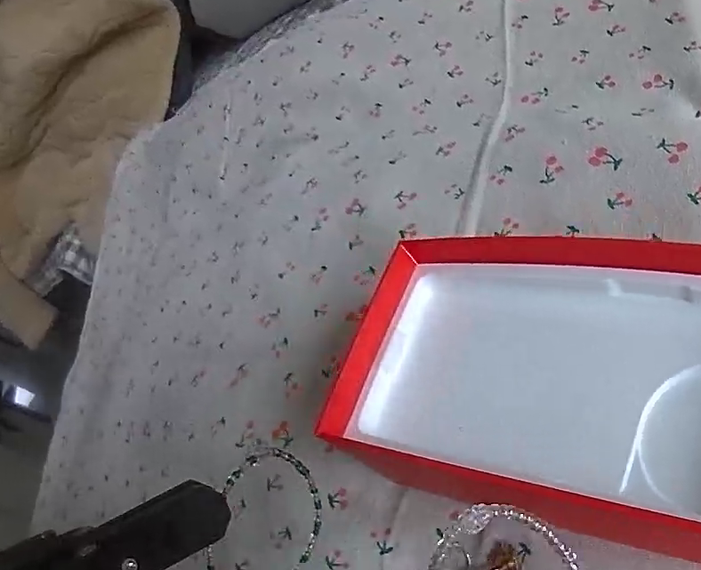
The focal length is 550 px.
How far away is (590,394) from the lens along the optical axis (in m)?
0.167

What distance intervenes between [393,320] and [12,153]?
104.3 centimetres

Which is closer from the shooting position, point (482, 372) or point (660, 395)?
point (660, 395)

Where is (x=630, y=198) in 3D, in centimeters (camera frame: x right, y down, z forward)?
(12.7, -4.8, 23.3)

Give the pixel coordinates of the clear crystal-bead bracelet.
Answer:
(517, 526)

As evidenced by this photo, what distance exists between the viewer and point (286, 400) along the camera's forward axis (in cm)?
29.4

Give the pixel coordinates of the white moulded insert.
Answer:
(606, 402)

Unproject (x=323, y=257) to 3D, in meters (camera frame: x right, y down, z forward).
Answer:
(-0.017, -0.018, 0.350)

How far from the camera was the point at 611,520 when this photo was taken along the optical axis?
13.2 centimetres

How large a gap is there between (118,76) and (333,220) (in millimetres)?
653

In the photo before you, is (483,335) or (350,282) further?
(350,282)

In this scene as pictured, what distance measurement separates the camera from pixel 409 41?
407 millimetres

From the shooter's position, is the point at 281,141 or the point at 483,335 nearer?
the point at 483,335

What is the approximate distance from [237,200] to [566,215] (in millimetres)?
304

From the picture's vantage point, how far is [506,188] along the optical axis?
0.285 metres

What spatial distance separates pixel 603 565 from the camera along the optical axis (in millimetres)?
156

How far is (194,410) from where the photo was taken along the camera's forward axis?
0.344m

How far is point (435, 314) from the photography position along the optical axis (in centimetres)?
22.4

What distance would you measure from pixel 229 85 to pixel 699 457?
0.545 m
